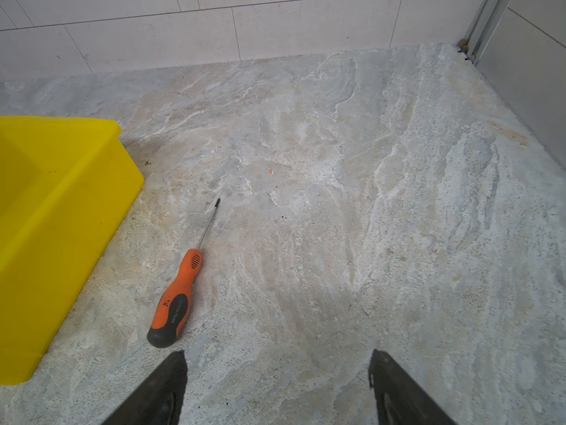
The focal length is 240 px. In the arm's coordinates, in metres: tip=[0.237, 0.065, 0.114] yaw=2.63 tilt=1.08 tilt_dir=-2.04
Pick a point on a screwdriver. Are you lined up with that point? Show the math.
Screwdriver: at (172, 312)
Where the gripper would land if lowered straight down: (289, 382)
Error right in the picture ≈ -0.091 m
Error up in the picture ≈ 0.045 m
Picture right, in the arm's axes = (cos(yaw), sin(yaw)) = (cos(2.63), sin(2.63)) = (-0.872, 0.490)
Picture up, in the arm's axes = (-sin(yaw), cos(yaw)) = (-0.490, -0.872)
Move = error right × picture right + error up × picture up = -0.091 × (-0.872, 0.490) + 0.045 × (-0.490, -0.872) = (0.057, -0.084) m
Goal = tip + move = (0.237, 0.065) + (0.057, -0.084) = (0.294, -0.019) m
Length of the move = √(0.057² + (-0.084)²) = 0.102 m
Lined up (within 0.02 m)? 0.102 ≥ 0.02, so no
